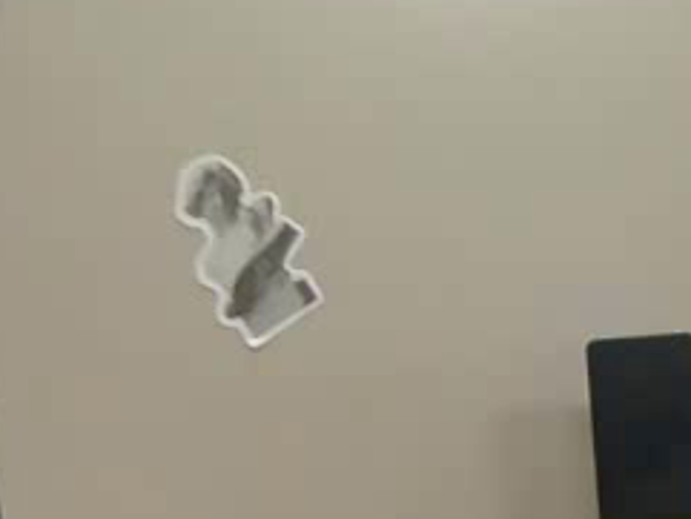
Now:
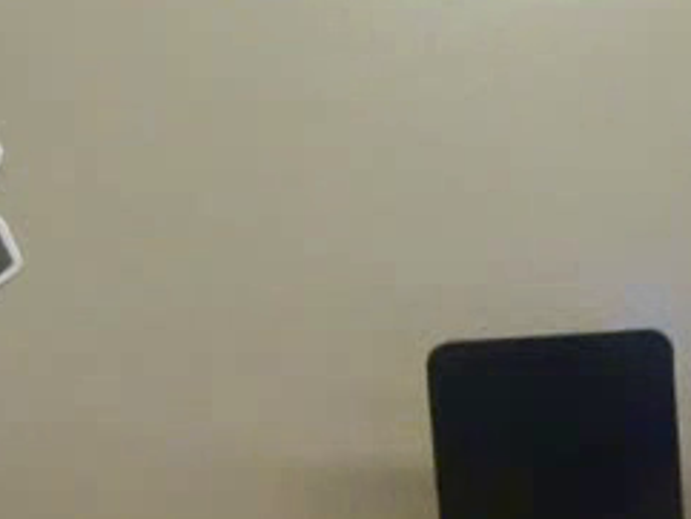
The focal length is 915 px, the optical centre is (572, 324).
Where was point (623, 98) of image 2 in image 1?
[666, 210]
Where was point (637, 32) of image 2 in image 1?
[673, 173]
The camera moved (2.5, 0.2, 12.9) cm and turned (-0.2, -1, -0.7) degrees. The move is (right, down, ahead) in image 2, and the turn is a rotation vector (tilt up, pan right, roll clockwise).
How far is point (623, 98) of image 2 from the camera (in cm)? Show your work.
Same point in image 1: (666, 210)
Lens distortion: too large to triangulate
Estimated depth ≈ 14.1 cm
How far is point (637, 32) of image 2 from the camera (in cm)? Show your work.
Same point in image 1: (673, 173)
Lens distortion: too large to triangulate
Estimated depth ≈ 14.2 cm
